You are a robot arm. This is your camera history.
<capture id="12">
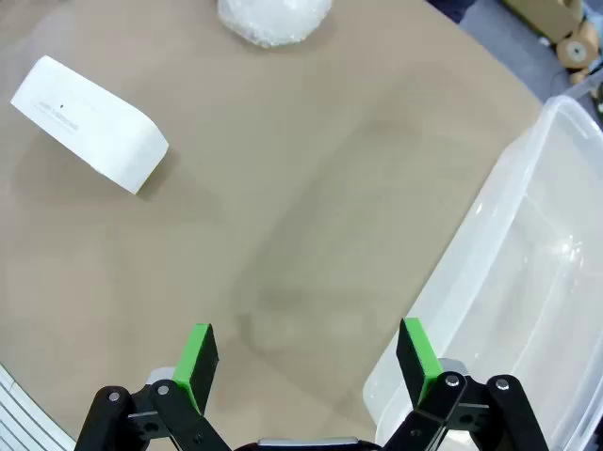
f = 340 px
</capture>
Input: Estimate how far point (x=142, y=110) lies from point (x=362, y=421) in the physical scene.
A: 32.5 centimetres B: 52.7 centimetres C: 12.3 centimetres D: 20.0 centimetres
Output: A
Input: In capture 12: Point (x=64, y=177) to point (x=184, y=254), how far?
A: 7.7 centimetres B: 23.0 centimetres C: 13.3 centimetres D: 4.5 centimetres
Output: C
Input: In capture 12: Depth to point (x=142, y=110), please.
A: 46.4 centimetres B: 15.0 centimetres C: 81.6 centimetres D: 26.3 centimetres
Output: D
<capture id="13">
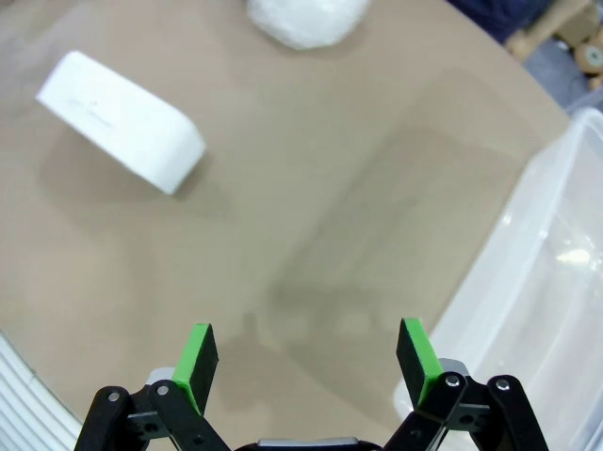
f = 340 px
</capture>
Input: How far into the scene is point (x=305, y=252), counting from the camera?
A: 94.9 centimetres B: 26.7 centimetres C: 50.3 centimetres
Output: B
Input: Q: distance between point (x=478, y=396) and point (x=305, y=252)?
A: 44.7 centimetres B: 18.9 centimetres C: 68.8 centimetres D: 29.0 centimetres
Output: B
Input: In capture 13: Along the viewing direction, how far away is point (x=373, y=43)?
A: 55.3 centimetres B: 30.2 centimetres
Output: B
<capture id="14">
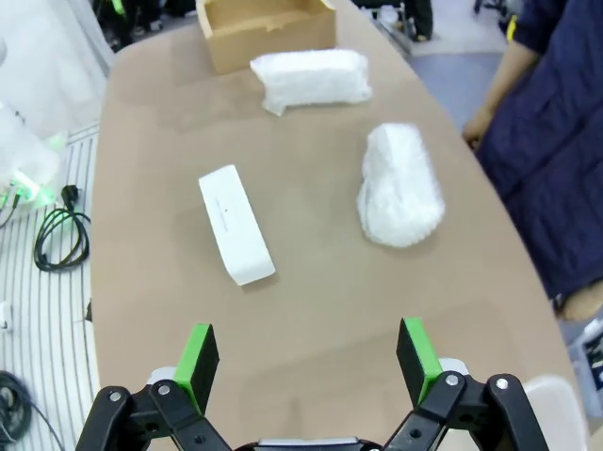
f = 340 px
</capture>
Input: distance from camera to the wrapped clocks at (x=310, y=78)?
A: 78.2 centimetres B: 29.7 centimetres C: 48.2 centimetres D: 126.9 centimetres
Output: C
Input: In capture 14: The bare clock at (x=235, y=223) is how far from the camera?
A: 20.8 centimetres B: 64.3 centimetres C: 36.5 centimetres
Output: C
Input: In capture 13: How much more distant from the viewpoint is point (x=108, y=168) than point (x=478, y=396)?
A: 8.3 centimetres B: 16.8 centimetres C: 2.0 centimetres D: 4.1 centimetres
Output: B
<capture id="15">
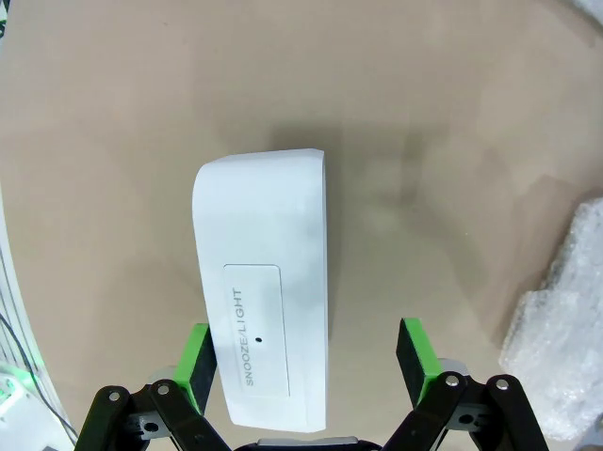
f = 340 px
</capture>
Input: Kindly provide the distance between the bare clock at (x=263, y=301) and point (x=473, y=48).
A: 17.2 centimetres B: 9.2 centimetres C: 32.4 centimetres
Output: A
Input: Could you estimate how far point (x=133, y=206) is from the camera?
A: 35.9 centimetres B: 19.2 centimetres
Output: B
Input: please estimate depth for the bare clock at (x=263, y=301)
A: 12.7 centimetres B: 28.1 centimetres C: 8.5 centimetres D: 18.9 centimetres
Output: A
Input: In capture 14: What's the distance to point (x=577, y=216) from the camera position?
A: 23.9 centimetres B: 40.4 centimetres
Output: B
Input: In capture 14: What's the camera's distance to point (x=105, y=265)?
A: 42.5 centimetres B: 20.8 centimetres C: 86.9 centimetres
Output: A
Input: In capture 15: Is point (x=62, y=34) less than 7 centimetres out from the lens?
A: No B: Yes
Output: A
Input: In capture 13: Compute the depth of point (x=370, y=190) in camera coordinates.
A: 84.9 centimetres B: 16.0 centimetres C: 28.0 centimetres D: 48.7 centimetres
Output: C
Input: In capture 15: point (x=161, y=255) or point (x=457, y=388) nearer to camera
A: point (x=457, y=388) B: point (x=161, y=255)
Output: A
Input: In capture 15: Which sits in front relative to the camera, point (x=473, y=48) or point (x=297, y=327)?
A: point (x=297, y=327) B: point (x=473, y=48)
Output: A
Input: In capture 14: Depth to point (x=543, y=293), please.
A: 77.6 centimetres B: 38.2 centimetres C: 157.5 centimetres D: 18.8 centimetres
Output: B
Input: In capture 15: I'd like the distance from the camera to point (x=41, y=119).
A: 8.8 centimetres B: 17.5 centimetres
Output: B
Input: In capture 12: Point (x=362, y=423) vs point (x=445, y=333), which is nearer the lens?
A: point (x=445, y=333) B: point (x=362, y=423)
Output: A
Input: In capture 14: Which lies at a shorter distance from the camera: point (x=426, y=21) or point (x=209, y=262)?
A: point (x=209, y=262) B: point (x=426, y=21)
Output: A
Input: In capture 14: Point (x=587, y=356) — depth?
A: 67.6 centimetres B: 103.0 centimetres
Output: B
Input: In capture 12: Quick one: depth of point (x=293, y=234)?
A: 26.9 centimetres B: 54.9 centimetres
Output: A
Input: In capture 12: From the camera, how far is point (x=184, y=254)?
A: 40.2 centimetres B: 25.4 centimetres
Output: B
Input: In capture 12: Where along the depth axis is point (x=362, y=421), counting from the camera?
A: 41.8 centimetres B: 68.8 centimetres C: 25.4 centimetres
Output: C
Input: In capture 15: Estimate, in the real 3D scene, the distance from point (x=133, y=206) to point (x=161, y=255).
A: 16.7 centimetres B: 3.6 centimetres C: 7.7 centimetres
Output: B
